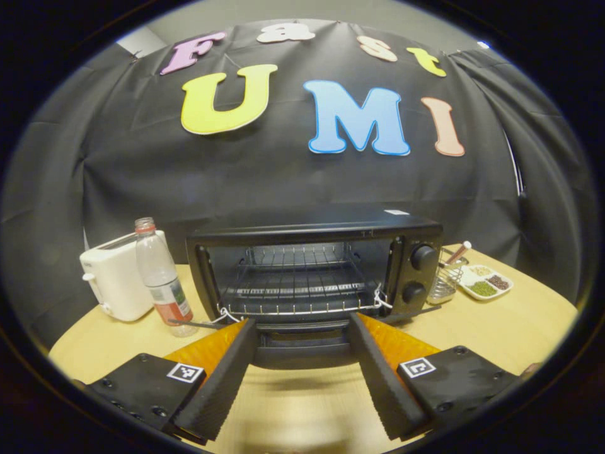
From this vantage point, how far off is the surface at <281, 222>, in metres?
0.276
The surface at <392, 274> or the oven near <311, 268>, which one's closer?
surface at <392, 274>
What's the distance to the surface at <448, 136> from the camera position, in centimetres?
58.4
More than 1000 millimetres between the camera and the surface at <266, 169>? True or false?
False.
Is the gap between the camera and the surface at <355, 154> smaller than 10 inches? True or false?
False.
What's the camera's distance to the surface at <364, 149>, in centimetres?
57.5
